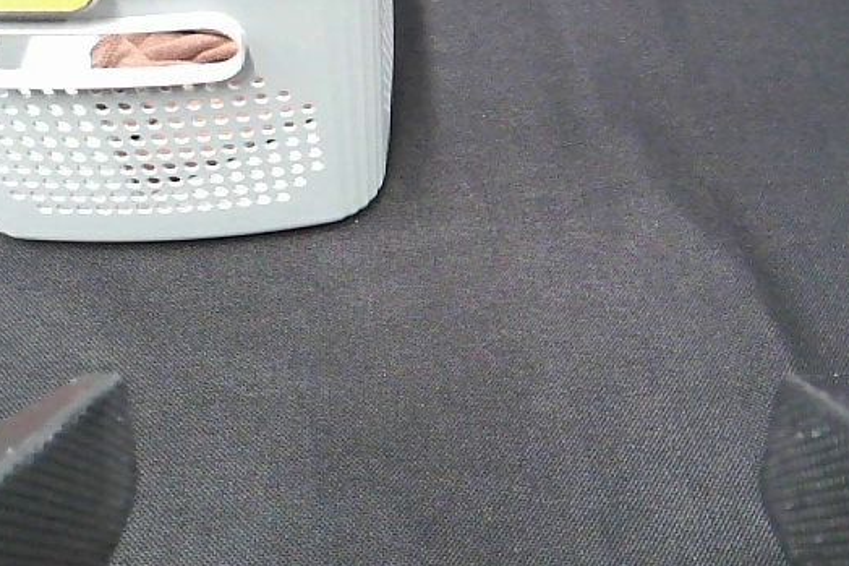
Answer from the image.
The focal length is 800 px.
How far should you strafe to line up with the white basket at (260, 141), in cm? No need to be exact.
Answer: Left: 9 centimetres
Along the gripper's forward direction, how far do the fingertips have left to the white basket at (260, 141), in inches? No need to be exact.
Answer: 11 inches
